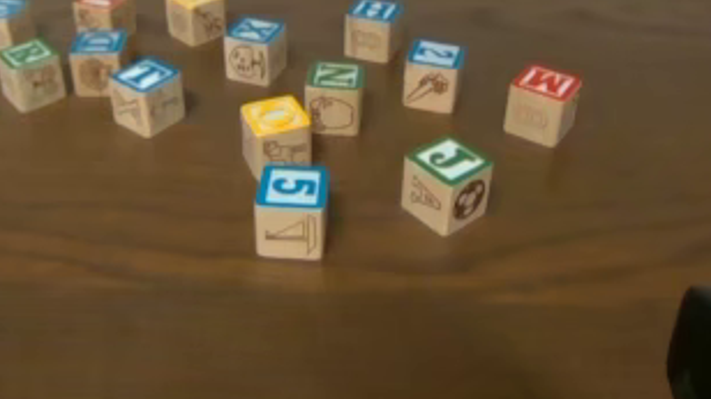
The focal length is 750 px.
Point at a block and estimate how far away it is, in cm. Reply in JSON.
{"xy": [446, 174], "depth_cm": 34.1}
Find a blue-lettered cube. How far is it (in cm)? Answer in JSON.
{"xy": [255, 42], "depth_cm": 45.4}
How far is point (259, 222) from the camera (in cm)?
33.1
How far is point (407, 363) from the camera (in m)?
0.29
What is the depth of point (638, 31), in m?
0.52
